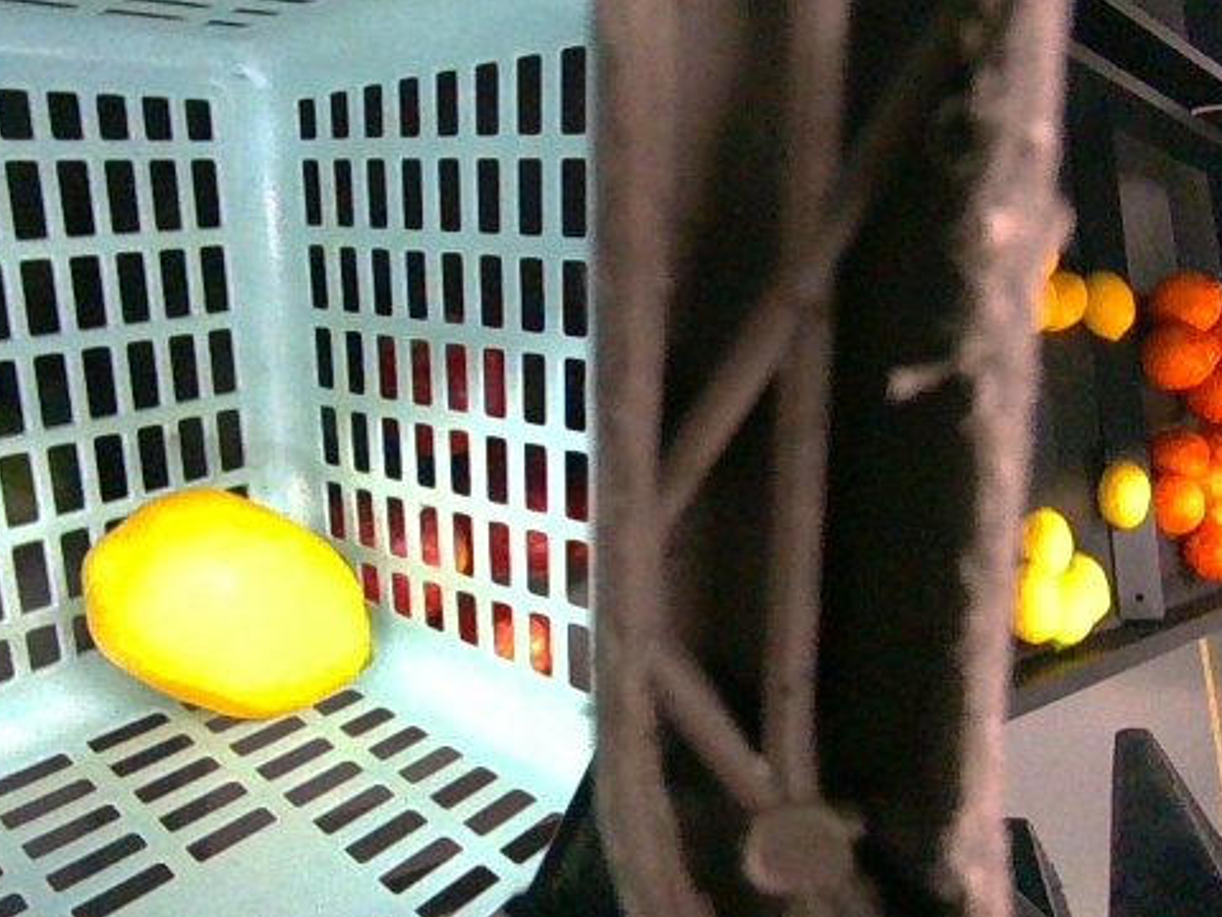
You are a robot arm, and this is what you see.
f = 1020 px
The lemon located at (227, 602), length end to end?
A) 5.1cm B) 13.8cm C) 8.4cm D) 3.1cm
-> C
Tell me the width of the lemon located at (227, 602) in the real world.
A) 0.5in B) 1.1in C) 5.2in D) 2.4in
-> D
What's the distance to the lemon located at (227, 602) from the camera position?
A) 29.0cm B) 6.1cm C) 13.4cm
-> A
